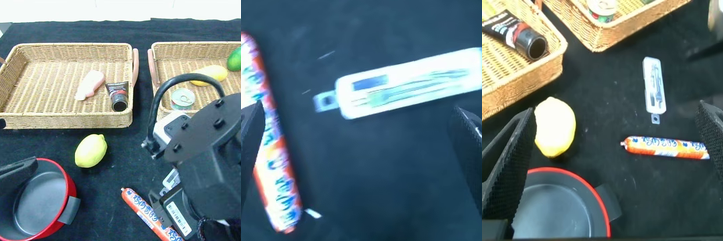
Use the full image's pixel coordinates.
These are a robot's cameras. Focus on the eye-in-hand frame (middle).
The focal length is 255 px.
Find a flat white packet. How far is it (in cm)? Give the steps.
Location: (409, 81)
Opposite edges: (408, 62), (418, 104)
Size in pixels = sqrt((418 - 408)**2 + (104 - 62)**2) = 43 px
Real size ~ 3.7 cm
Distance = focal length * real size / size in pixels = 255 * 3.7 / 43 = 21.9 cm
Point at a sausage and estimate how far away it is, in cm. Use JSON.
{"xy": [273, 152], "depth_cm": 20.3}
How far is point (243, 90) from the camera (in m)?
0.19
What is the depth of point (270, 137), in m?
0.20
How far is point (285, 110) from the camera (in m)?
0.22
